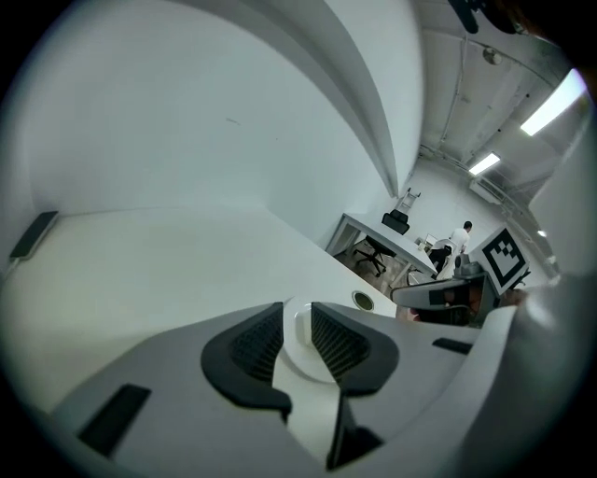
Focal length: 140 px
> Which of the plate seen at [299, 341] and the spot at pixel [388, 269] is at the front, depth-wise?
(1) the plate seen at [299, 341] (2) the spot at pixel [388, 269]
(1) the plate seen at [299, 341]
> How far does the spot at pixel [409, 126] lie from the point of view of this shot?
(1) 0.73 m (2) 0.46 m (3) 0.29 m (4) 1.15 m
(4) 1.15 m
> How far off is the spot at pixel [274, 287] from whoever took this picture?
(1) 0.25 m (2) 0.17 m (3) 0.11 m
(1) 0.25 m
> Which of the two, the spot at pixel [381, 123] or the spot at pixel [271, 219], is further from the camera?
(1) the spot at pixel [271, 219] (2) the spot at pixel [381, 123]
(2) the spot at pixel [381, 123]
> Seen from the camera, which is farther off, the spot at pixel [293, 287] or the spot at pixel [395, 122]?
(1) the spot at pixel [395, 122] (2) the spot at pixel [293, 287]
(1) the spot at pixel [395, 122]
